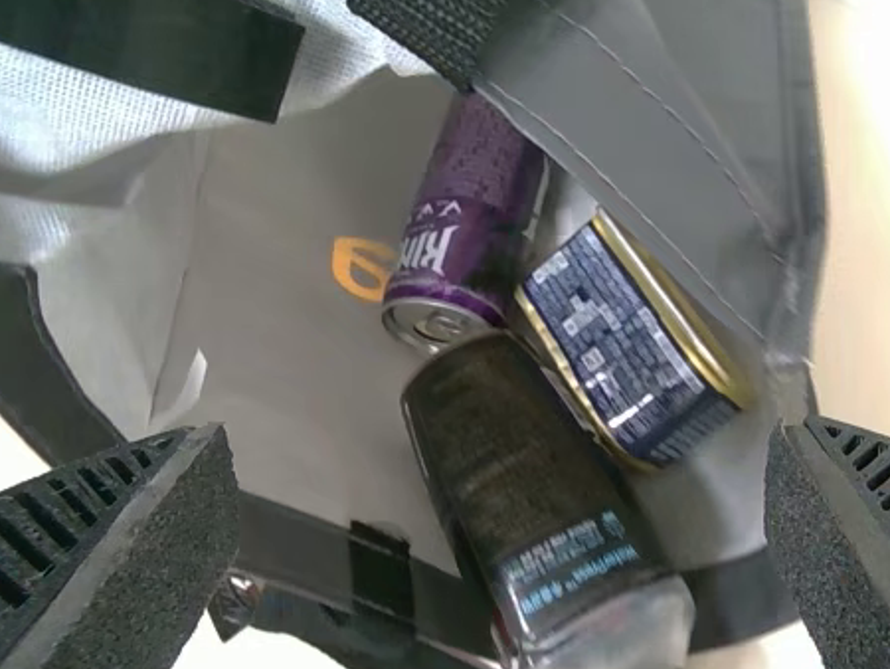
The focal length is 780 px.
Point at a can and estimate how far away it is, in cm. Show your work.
Location: (447, 293)
Endpoints: (411, 210), (524, 248)
Apparent size = √((524 - 411)² + (248 - 210)²) = 119 px
Real size ≈ 5.1 cm
Depth = focal length · real size / apparent size = 780 · 5.1 / 119 = 33.4 cm
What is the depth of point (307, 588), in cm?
22.3
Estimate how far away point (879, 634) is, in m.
0.076
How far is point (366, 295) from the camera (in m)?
0.357
